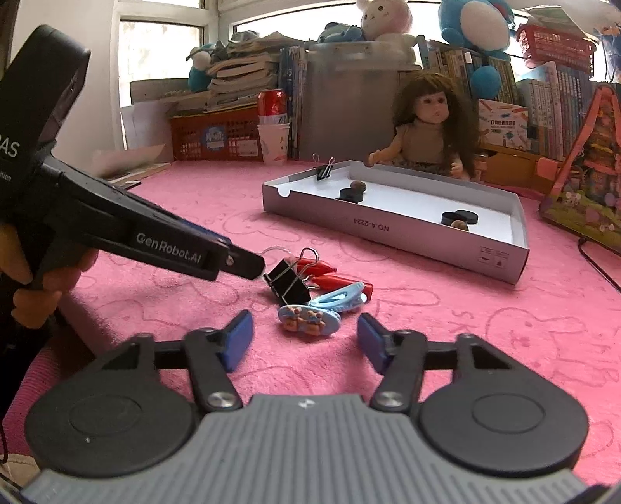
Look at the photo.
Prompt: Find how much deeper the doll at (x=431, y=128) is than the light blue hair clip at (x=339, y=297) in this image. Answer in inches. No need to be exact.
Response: ~11 inches.

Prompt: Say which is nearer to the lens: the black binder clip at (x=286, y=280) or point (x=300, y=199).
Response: The black binder clip at (x=286, y=280).

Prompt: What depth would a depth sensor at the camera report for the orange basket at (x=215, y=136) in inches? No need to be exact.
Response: ~30 inches.

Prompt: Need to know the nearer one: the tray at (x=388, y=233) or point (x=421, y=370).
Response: Point (x=421, y=370).

